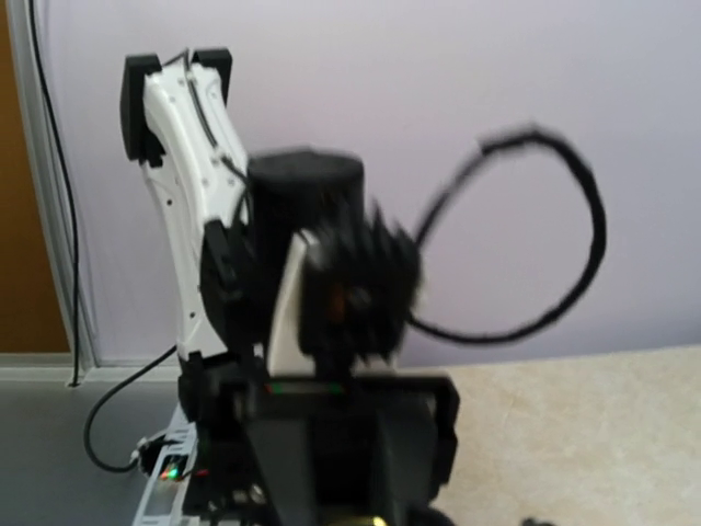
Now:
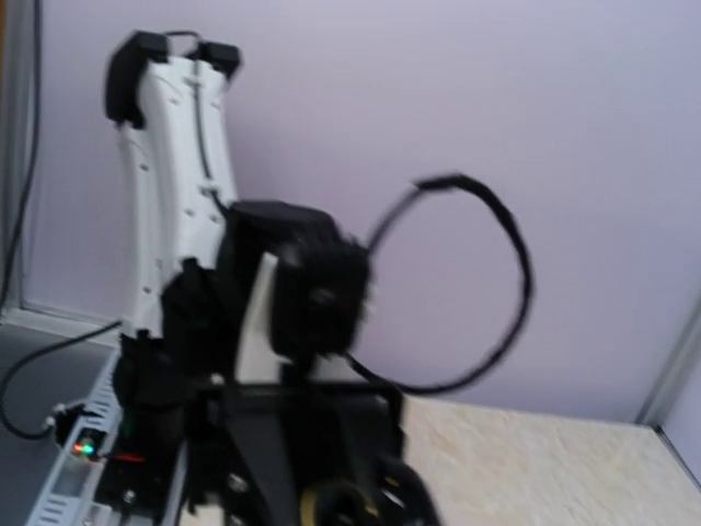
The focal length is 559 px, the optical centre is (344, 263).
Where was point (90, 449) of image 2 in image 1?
[175, 472]
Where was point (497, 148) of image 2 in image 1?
[492, 105]
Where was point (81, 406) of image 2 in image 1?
[163, 436]
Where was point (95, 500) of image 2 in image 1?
[184, 514]
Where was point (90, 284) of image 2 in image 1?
[153, 329]
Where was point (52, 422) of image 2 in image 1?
[136, 455]
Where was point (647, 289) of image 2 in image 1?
[685, 204]
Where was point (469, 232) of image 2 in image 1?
[488, 193]
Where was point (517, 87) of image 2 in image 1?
[493, 42]
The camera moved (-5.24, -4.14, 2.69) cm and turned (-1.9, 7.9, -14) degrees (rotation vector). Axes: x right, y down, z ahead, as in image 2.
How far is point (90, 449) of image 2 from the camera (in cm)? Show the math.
Same point in image 1: (175, 472)
Lens distortion: too large to triangulate
Estimated depth: about 53.7 cm
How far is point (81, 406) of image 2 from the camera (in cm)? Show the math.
Same point in image 1: (163, 436)
Lens distortion: too large to triangulate
Estimated depth: about 58.8 cm
